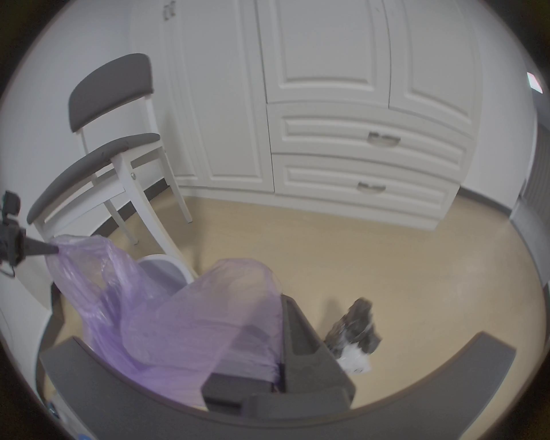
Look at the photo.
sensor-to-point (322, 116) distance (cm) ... 40.7
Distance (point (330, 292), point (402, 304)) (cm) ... 22.9
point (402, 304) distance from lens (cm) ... 31.2
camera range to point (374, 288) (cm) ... 36.9
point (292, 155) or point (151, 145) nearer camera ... point (151, 145)
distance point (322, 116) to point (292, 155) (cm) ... 17.6
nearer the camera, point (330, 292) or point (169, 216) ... point (330, 292)
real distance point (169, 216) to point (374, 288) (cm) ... 101.1
